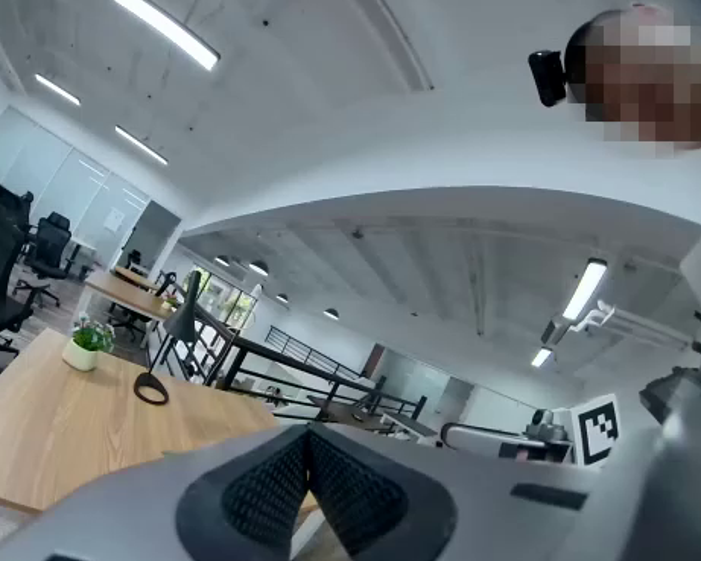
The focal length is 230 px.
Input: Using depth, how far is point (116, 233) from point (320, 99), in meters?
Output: 4.68 m.
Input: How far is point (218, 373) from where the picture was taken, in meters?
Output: 1.38 m.
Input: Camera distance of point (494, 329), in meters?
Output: 4.81 m.
